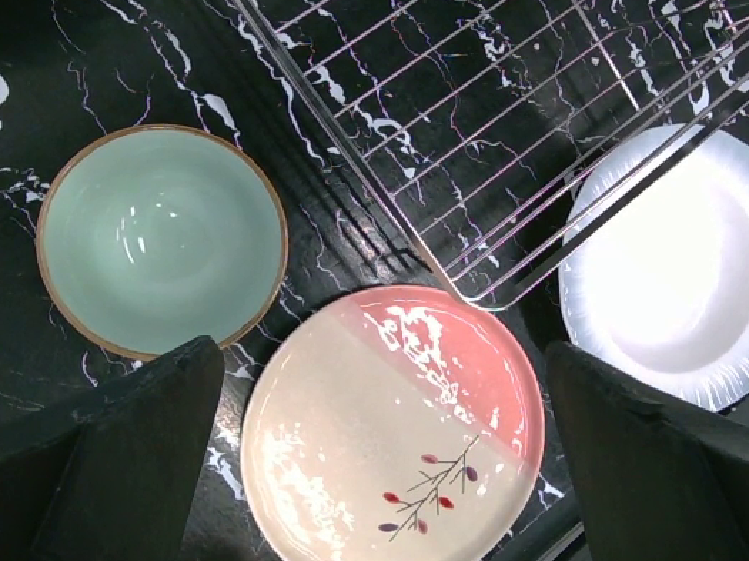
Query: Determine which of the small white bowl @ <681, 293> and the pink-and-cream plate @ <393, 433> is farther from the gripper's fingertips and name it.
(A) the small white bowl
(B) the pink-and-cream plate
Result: (A)
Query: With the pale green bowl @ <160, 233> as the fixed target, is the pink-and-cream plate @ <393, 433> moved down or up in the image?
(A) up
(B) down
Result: (A)
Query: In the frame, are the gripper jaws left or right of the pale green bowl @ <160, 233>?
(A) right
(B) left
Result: (A)
